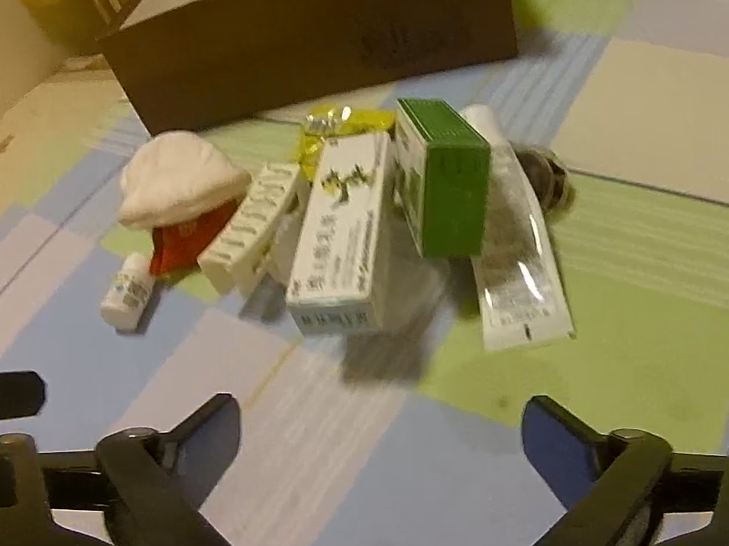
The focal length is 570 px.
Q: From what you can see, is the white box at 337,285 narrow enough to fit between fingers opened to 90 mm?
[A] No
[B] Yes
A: [B] Yes
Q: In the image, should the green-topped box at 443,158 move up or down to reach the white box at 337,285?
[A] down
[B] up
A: [A] down
